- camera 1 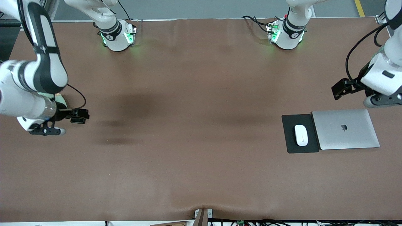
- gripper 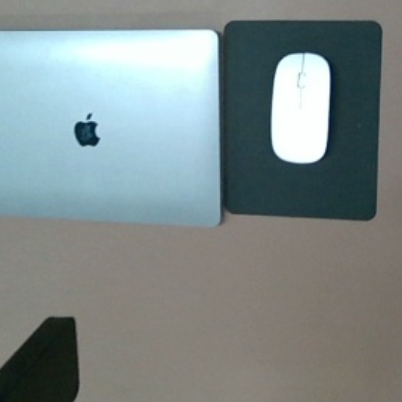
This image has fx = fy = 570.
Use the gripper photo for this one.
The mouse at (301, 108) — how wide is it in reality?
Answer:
2in.
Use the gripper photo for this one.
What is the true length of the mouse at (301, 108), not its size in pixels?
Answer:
4in.
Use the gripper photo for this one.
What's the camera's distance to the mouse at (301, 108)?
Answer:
23in.
